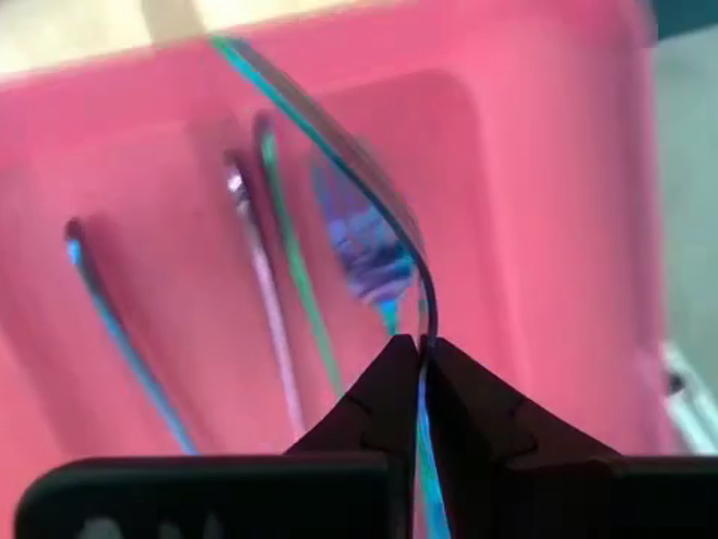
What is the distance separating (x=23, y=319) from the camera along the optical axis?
150 mm

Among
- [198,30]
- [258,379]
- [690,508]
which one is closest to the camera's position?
[690,508]

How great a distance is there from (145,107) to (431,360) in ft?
0.37

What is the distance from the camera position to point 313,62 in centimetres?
15.0

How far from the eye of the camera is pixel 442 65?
0.523 ft

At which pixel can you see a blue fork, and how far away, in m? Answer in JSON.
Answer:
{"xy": [373, 256], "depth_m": 0.166}

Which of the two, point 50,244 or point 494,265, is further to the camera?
point 494,265

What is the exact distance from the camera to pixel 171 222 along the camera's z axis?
0.500ft

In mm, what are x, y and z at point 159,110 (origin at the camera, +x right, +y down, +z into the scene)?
(-59, -47, 144)

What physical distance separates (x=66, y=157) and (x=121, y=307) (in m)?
0.05

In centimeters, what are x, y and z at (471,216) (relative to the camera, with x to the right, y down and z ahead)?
(4.1, -1.9, 17.4)

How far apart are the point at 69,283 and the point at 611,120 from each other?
0.20 meters

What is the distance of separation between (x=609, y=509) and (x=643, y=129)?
0.617 ft

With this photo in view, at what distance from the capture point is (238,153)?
0.15 m

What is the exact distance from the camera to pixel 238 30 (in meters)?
0.14

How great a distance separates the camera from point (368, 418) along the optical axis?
6.7 centimetres

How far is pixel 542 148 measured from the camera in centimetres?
17.5

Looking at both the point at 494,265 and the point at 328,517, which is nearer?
the point at 328,517
